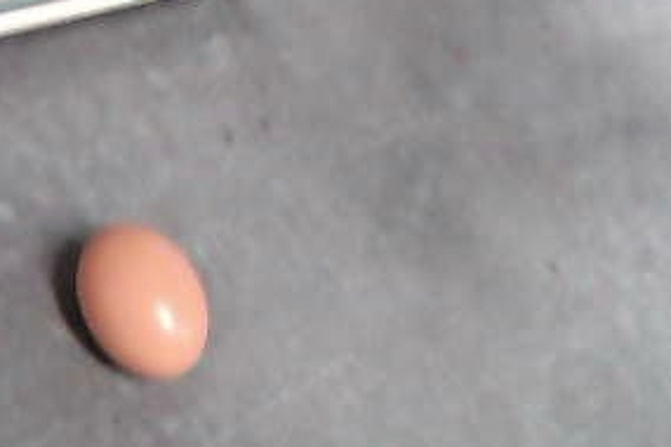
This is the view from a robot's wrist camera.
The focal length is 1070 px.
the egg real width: 45 mm
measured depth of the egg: 368 mm
